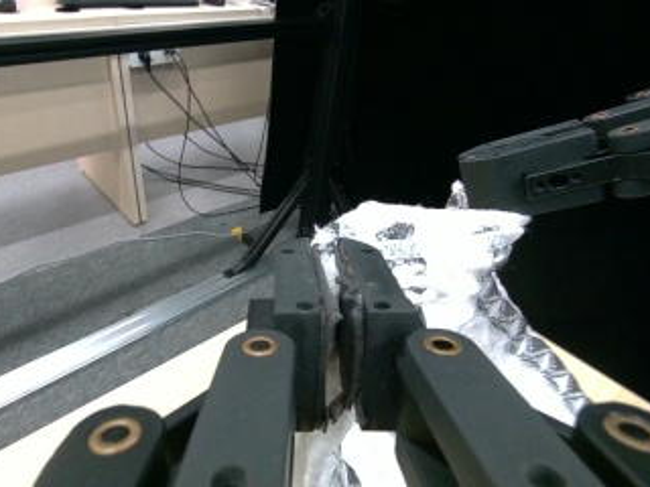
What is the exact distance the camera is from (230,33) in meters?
0.999

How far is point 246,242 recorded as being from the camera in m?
1.633

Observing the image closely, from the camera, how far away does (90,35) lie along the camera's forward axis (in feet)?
2.601

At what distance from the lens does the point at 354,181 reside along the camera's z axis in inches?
57.47

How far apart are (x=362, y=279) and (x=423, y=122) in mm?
1185

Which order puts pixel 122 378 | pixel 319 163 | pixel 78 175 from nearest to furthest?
1. pixel 122 378
2. pixel 319 163
3. pixel 78 175

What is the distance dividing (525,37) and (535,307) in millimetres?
614

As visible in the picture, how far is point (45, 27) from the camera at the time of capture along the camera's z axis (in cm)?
99.2

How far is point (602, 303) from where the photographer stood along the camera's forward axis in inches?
39.44

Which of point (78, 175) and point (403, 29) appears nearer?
point (403, 29)

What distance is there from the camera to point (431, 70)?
1123 mm

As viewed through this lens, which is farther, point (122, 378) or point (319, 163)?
point (319, 163)

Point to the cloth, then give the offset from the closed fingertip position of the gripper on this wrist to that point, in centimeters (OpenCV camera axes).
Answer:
(427,248), offset (2.4, -0.5, -0.2)

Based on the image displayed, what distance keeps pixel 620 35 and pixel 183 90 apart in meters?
1.183

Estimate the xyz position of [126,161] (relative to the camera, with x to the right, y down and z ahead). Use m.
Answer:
(-0.684, -0.284, 1.460)

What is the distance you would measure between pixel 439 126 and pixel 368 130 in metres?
0.240

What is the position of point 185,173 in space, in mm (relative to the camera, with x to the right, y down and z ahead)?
(-645, -324, 1984)

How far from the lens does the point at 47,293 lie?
1.303 m
